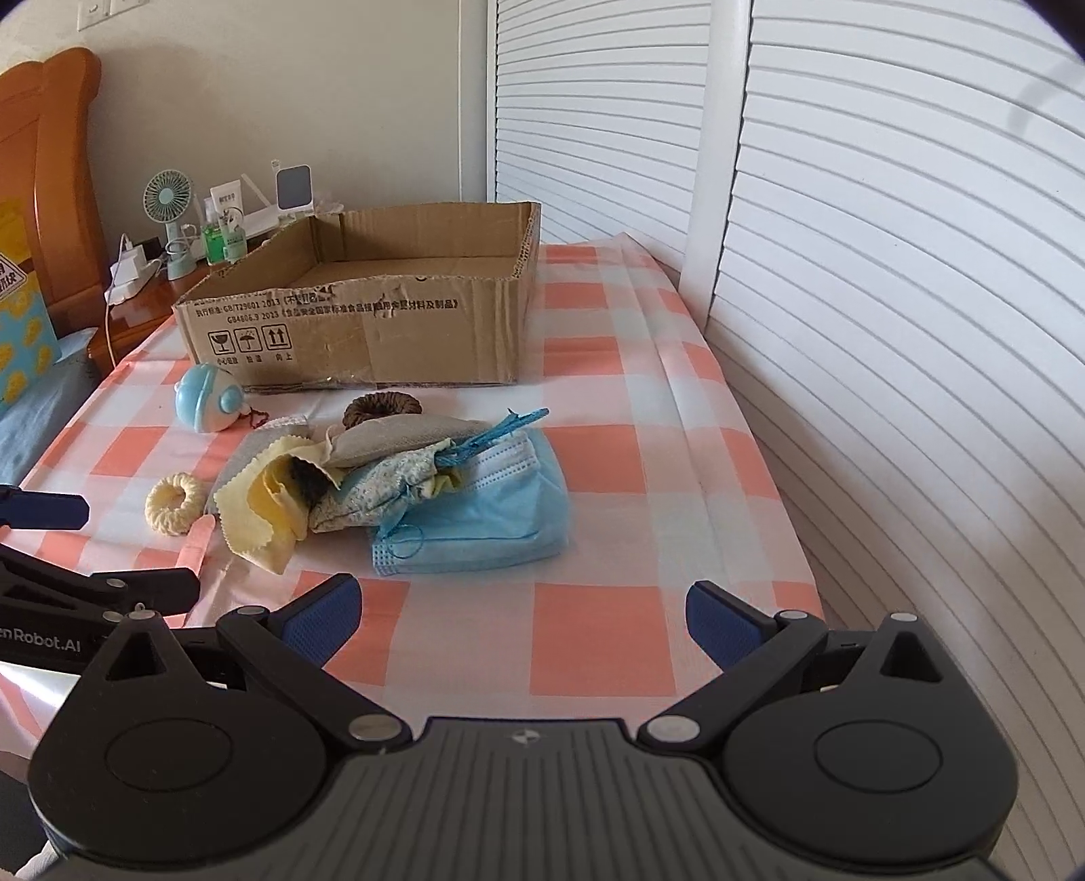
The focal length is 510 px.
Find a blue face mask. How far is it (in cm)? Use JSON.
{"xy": [506, 515], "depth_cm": 21.5}
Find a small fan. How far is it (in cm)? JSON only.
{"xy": [167, 197], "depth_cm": 64.9}
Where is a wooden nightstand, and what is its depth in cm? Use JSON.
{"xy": [137, 316], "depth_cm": 62.2}
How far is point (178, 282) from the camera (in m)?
0.712
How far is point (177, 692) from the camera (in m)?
0.054
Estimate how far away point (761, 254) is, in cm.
37.4
